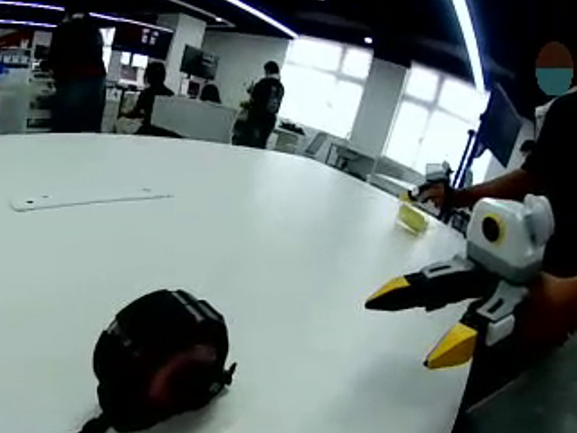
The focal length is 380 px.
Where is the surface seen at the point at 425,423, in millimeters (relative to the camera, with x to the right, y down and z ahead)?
(146, 188, 316)

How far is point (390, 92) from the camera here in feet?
19.436

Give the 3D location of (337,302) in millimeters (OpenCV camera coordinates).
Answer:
(66, 111, 494)

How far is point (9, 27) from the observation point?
4.794 meters

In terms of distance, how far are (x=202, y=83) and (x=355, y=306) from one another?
174.90 inches

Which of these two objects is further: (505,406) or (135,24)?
(135,24)

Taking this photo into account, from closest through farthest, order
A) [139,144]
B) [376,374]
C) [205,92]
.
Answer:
[376,374], [139,144], [205,92]

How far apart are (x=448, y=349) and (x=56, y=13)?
723.8 cm

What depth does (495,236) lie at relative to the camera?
1.036 feet

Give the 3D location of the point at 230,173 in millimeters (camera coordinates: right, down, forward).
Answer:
(-157, -123, 1058)

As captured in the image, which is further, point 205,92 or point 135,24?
point 205,92

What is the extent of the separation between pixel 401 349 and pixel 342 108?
6244 mm

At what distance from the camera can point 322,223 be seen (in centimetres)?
86.7

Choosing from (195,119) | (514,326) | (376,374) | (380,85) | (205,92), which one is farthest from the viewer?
(380,85)

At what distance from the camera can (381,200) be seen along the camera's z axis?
168.0cm

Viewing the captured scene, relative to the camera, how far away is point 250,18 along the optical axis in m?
6.317

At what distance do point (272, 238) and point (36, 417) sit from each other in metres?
0.496

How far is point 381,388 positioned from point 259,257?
265mm

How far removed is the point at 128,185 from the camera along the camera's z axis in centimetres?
67.0

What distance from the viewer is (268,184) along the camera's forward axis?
1.081 meters

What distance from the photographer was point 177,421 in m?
0.220

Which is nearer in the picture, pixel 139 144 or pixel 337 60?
pixel 139 144

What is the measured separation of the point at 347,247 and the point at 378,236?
23.7cm
